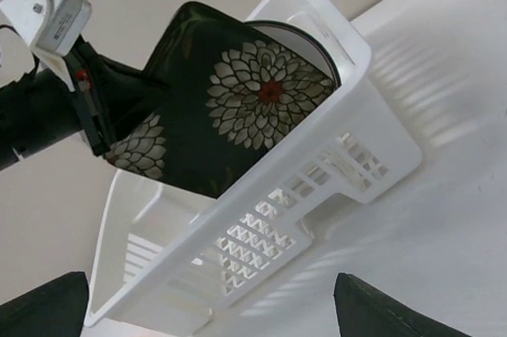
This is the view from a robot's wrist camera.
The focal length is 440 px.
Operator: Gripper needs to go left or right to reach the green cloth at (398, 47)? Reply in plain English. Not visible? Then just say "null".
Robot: null
Operator: From the wrist camera view, is the dark plate at (239, 95) on the gripper's left side? (yes/no)
Not visible? Then just say "null".
Robot: No.
Operator: The rack at (290, 238), left of the hand or right of it? Reply in plain English. Not visible? Then just say "null".
Robot: Relative to the end effector, the rack at (290, 238) falls on the right.
